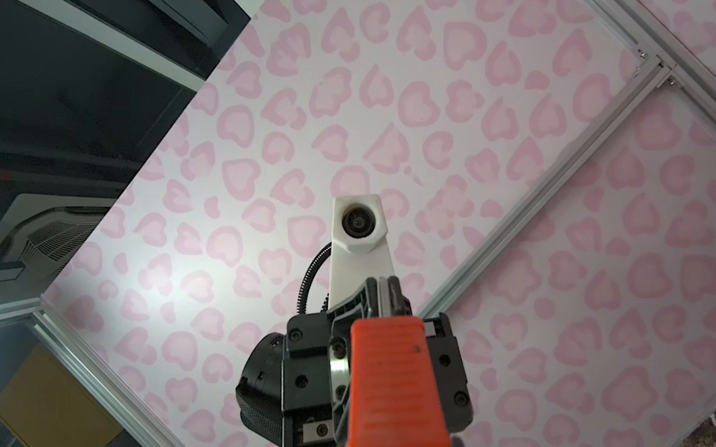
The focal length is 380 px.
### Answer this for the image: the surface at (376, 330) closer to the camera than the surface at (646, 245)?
yes

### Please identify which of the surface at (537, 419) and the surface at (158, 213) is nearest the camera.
The surface at (537, 419) is closer.

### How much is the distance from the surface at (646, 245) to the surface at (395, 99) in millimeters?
About 470 millimetres.

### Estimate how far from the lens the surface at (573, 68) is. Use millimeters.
About 584 millimetres from the camera.

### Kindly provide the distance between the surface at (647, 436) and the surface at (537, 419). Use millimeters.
About 180 millimetres apart.

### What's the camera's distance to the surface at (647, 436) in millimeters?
Somewhere near 562 millimetres.

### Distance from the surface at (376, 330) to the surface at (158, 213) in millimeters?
About 737 millimetres.

